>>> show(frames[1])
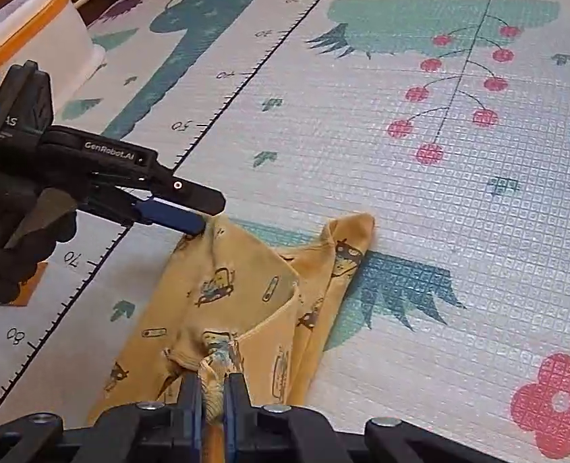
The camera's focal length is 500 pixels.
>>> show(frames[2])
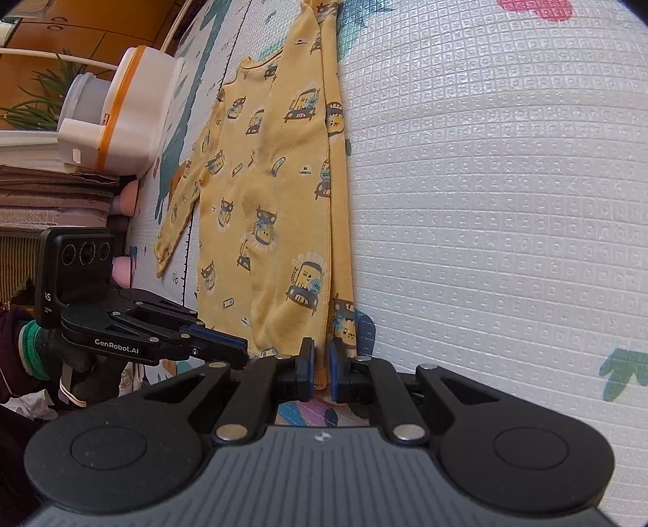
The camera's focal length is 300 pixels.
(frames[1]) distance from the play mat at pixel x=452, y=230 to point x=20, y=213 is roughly 31 cm
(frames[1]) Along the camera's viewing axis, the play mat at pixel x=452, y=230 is 35 cm out.
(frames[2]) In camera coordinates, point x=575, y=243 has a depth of 9 cm.
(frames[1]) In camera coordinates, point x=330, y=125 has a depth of 48 cm.
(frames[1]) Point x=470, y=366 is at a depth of 28 cm.
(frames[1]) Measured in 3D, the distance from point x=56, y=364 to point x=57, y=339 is 3 cm.
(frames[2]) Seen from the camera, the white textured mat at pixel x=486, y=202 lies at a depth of 12 cm.
